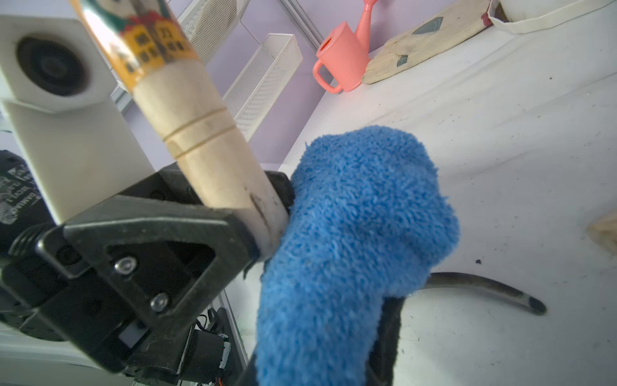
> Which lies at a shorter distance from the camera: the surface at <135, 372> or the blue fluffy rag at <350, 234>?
the blue fluffy rag at <350, 234>
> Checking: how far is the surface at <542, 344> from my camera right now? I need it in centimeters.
about 14.5 centimeters
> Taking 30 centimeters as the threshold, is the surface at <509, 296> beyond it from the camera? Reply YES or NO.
NO
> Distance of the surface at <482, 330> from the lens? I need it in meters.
about 0.168 meters
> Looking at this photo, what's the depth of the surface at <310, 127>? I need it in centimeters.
about 65.2 centimeters
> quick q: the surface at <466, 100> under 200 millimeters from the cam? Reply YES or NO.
NO
